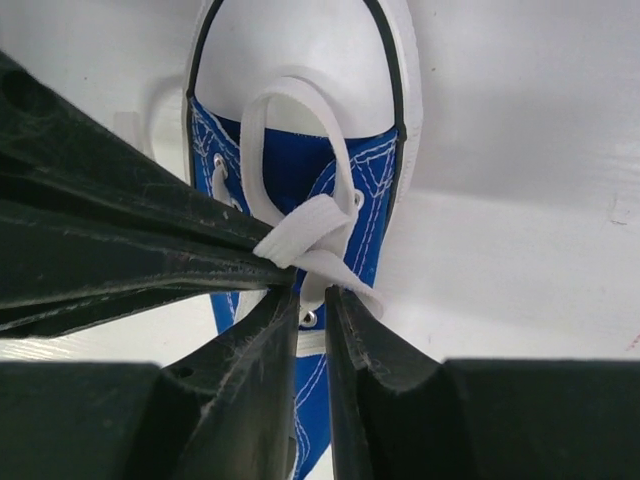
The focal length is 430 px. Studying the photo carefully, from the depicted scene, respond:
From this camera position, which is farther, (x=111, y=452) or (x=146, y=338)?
(x=146, y=338)

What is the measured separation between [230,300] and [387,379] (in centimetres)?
12.8

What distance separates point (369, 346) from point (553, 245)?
132mm

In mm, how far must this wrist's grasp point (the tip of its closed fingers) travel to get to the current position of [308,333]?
25

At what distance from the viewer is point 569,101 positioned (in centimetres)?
15.4

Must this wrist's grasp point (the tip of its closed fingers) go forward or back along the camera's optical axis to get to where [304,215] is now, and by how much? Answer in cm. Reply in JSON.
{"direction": "back", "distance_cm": 3.7}

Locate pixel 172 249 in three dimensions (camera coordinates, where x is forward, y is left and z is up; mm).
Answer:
(96, 33, -2)

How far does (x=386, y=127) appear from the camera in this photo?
137 millimetres

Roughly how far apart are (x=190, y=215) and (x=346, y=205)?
52 mm

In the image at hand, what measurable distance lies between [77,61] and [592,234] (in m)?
0.233

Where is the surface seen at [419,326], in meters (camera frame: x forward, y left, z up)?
(0.226, -0.052, -0.045)

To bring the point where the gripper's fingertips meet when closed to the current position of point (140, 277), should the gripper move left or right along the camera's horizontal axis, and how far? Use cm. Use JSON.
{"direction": "left", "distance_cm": 3.4}

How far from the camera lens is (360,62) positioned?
0.125 meters

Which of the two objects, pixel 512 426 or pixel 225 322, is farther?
pixel 225 322

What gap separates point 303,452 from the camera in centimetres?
20.6

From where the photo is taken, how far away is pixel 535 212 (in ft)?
0.587

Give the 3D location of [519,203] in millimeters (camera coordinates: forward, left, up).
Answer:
(178, -83, 15)

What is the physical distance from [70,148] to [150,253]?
0.084ft

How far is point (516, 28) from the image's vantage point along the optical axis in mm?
145

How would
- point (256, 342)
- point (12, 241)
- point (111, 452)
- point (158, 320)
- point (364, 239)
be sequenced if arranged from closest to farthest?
point (111, 452), point (12, 241), point (256, 342), point (364, 239), point (158, 320)

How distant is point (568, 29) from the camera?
0.465 feet

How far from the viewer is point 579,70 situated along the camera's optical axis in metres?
0.148

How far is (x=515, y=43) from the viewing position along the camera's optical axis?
14.7 cm

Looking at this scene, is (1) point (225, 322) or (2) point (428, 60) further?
(1) point (225, 322)

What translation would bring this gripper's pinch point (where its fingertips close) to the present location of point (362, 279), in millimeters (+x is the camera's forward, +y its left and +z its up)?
(24, -20, 2)

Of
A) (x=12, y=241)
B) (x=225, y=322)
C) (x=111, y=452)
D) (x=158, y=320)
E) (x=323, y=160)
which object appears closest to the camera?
(x=111, y=452)

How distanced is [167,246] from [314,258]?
0.045 m
